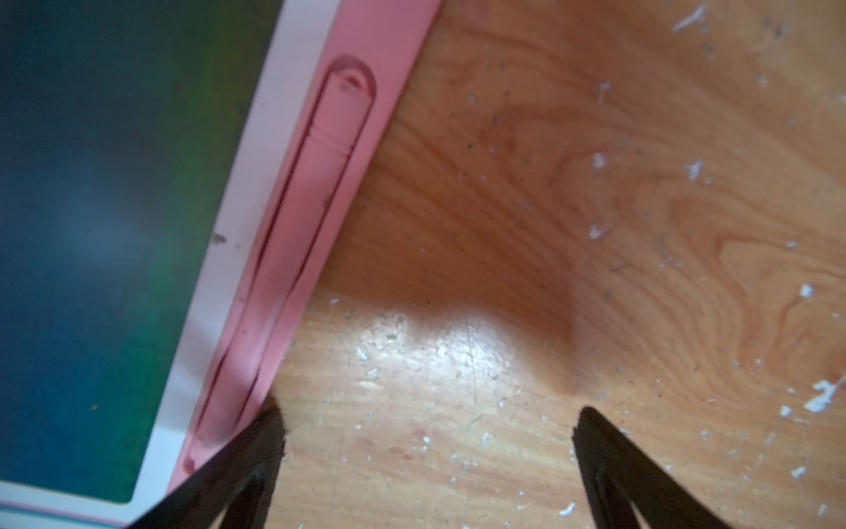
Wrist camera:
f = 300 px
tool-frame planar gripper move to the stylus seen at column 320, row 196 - left by 2.4 centimeters and up by 6.9 centimeters
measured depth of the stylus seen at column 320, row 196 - 6.7 centimeters
